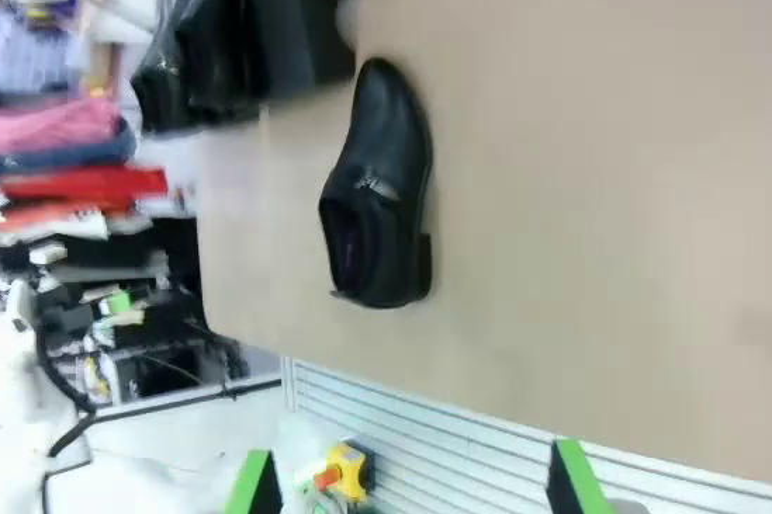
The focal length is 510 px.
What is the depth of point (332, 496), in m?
0.93
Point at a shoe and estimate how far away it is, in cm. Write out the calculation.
Location: (374, 188)
Opposite edges: (326, 183), (426, 183)
Size in the image = 426 - 326 = 100 px
Actual size: about 10.1 cm
Distance = focal length * actual size / size in the image = 510 * 10.1 / 100 = 51.5 cm
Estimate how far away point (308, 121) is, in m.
0.66
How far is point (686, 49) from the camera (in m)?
0.31
